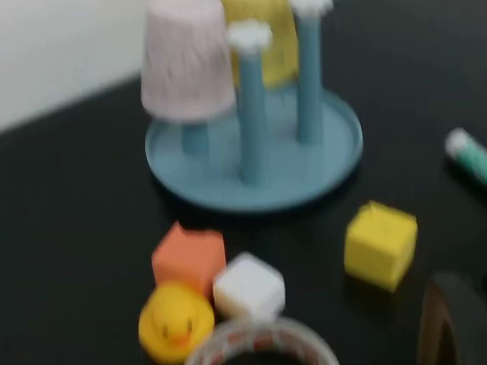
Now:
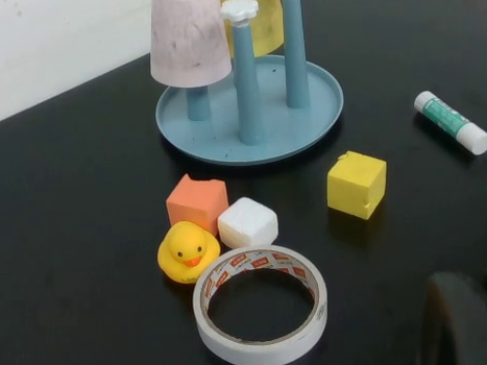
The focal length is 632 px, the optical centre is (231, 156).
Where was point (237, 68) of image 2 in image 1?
[242, 100]
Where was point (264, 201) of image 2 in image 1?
[268, 258]
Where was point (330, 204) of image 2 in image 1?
[347, 270]
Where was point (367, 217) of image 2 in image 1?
[393, 289]
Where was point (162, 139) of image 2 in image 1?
[151, 176]
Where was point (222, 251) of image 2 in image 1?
[217, 324]
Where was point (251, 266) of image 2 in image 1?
[252, 348]
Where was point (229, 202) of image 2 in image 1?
[227, 259]
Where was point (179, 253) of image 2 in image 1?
[165, 328]
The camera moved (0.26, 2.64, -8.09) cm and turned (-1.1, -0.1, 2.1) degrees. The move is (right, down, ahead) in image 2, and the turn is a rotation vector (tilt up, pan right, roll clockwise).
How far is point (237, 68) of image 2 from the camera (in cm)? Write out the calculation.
Same point in image 1: (242, 100)
Lens distortion: small
With the camera's turn undone = (242, 100) rotated by (1.1, 0.1, -2.1) degrees = (241, 87)
Shift in y = 87 - 68 = 19 px
Pixels from centre = 87 - 156 = -69 px
Depth = (focal length × move down - pixels from centre × move ahead) / shift = (632 × 2.64 - (-69) × (-8.09)) / 19 = (1668.48 - 558.21) / 19 = 1110.27 / 19 = 58.4 cm
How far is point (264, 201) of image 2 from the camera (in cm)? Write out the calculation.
Same point in image 1: (268, 258)
Lens distortion: small
With the camera's turn undone = (268, 258) rotated by (1.1, 0.1, -2.1) degrees = (272, 244)
Shift in y = 244 - 201 = 43 px
Pixels from centre = 244 - 156 = 88 px
Depth = (focal length × move down - pixels from centre × move ahead) / shift = (632 × 2.64 - 88 × (-8.09)) / 43 = (1668.48 - (-711.92)) / 43 = 2380.4 / 43 = 55.4 cm
